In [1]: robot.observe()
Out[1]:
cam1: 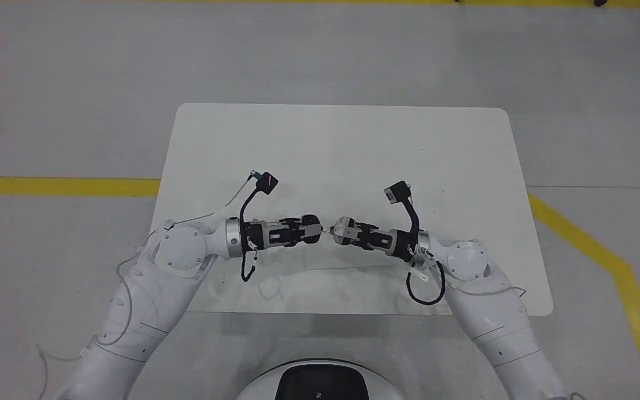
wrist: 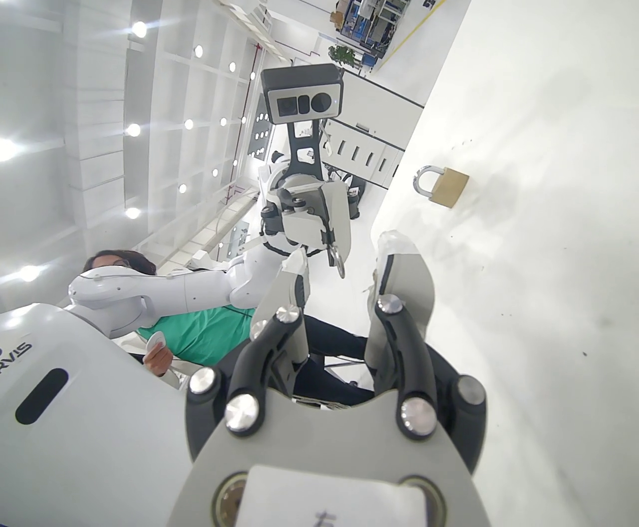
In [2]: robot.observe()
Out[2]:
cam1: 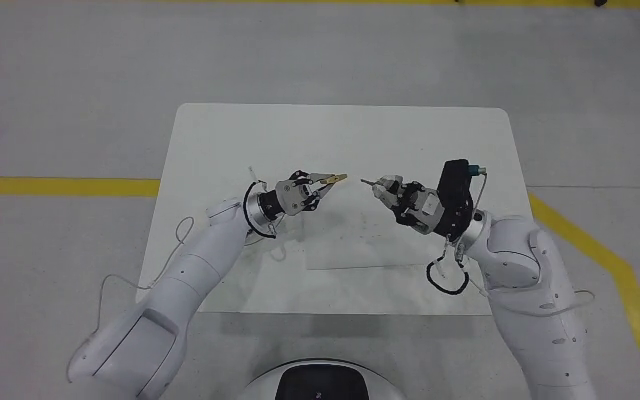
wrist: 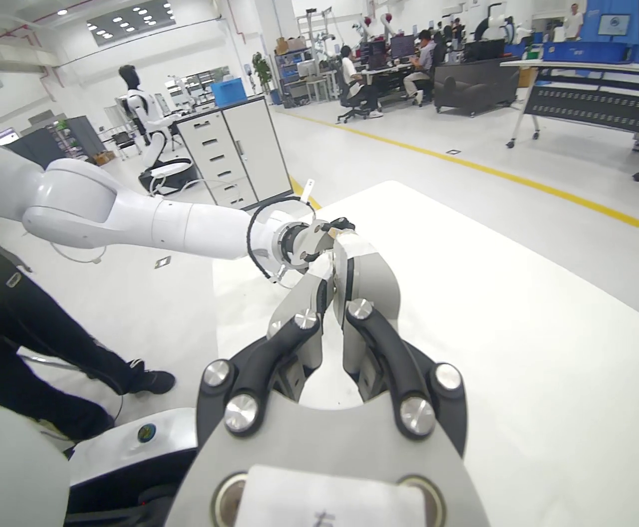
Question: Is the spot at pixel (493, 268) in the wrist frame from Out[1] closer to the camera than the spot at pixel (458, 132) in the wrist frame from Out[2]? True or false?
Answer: True

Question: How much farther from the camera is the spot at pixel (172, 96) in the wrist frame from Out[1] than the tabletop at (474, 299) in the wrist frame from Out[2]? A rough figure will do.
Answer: 3.4 m

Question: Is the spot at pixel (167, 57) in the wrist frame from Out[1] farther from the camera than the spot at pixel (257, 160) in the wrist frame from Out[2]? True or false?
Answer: True

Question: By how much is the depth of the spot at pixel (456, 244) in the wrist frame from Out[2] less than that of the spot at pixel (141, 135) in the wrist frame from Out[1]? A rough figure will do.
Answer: 3.0 m

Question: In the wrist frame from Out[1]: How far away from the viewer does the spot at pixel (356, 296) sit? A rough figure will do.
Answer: Approx. 2.4 m

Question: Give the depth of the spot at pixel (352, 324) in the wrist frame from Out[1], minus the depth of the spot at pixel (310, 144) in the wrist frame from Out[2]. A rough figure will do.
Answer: -1.6 m

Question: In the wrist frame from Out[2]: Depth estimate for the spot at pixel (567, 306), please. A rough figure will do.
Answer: Approx. 0.3 m

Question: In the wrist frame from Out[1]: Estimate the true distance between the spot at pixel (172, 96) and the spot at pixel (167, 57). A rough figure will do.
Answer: Approx. 0.6 m

